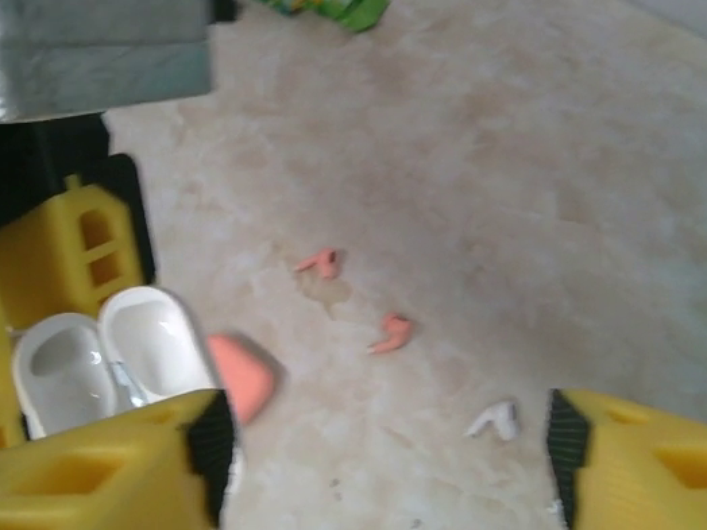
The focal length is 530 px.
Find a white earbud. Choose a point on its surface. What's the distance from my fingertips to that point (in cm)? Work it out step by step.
Where the fingertips would meet: pixel (392, 416), depth ≈ 9.3 cm
White earbud: pixel (494, 421), depth ≈ 31.9 cm
Forward = object depth − fingertip depth = 31.9 − 9.3 = 22.6 cm
Right of the fingertips ≈ 6.3 cm
Down from the fingertips ≈ 8.9 cm
Distance = √(forward² + right² + down²) = √(22.6² + 6.3² + 8.9²) = 25.1 cm
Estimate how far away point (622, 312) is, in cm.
36.1
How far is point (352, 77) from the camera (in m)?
0.496
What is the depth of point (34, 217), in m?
0.127
